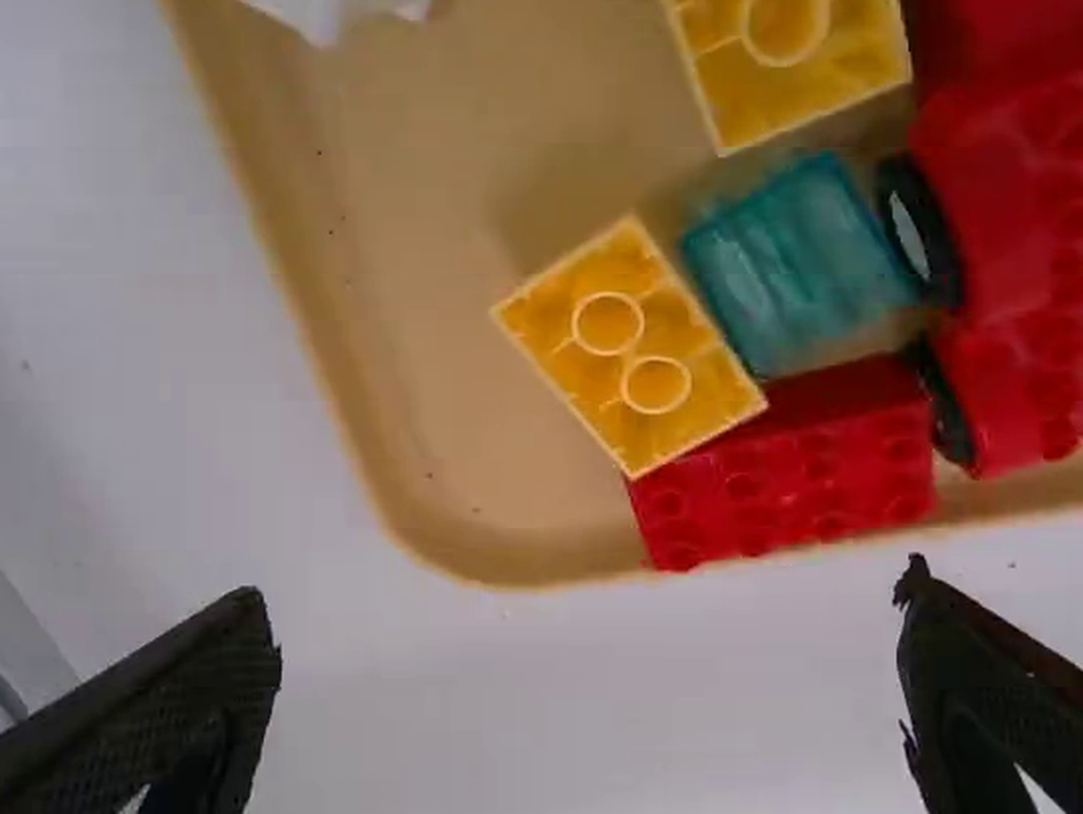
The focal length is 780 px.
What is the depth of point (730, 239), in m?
0.14
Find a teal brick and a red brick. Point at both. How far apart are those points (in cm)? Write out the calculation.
Teal brick: pixel (800, 265), depth ~ 14.6 cm
Red brick: pixel (786, 467), depth ~ 16.2 cm
Difference across the image ~ 4.1 cm
Depth difference = 16.2 - 14.6 = 1.6 cm
Total distance = sqrt(difference across the image**2 + depth difference**2) = sqrt(4.1**2 + 1.6**2) = 4.4 cm
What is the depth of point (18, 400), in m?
0.18
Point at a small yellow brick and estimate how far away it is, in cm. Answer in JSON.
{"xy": [631, 348], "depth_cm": 14.7}
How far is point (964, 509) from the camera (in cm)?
18.6
